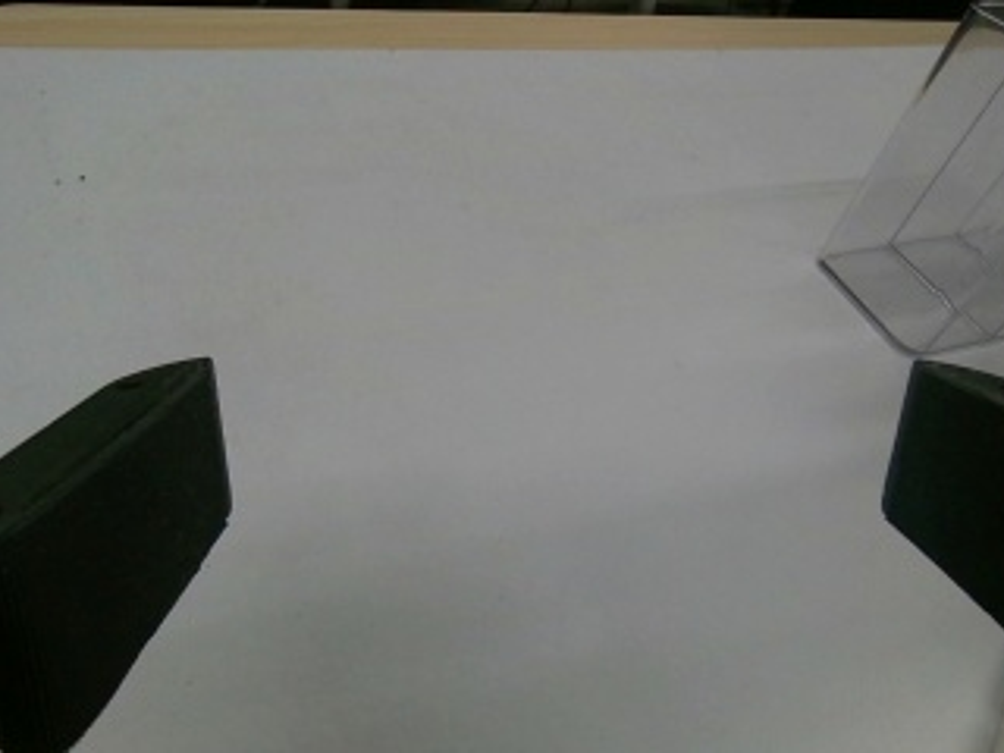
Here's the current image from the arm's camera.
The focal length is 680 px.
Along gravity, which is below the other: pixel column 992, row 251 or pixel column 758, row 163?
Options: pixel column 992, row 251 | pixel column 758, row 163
pixel column 758, row 163
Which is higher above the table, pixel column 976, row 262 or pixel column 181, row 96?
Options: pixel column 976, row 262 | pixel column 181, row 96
pixel column 976, row 262
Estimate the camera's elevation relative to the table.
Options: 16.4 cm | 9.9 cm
16.4 cm
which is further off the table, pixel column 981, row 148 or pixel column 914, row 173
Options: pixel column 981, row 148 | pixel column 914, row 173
pixel column 981, row 148
